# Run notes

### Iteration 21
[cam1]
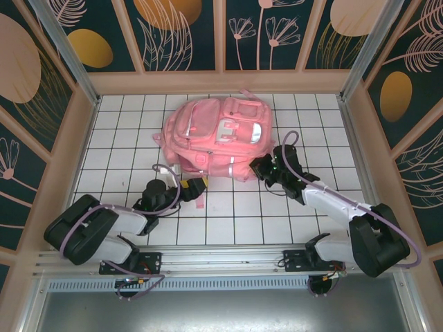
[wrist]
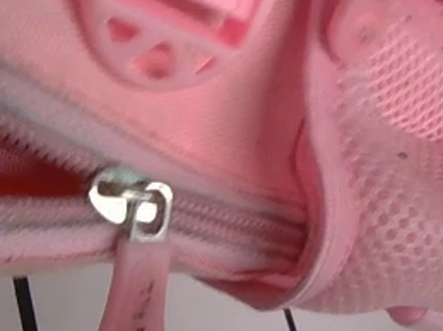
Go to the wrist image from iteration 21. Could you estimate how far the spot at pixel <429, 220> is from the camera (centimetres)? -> ~13.6 cm

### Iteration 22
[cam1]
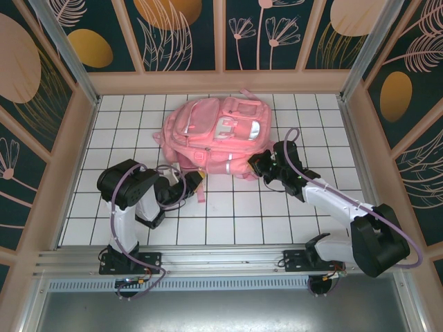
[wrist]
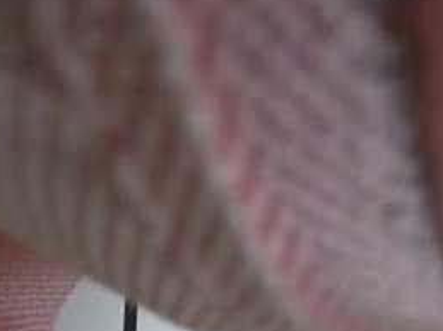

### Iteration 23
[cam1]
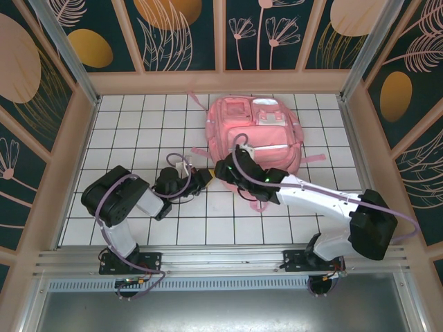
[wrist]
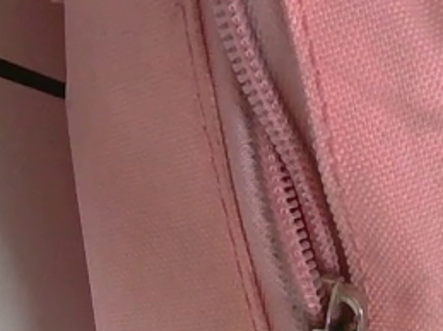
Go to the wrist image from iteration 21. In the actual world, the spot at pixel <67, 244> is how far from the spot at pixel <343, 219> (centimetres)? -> ~4.9 cm
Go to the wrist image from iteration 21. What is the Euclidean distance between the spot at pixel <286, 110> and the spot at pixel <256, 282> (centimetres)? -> ~3.4 cm
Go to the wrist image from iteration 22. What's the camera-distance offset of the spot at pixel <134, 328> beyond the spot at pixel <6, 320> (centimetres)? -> ~2.8 cm
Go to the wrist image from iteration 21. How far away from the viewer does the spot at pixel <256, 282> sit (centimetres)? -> ~13.0 cm
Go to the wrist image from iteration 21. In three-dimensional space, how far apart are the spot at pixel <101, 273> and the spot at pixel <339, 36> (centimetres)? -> ~9.9 cm
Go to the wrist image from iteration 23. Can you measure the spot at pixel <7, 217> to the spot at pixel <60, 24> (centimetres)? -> ~4.8 cm
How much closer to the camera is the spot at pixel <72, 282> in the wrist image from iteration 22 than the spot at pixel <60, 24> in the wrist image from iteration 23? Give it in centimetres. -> 6.3 cm
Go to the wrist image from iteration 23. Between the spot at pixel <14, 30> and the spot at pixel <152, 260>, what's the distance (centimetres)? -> ~6.2 cm
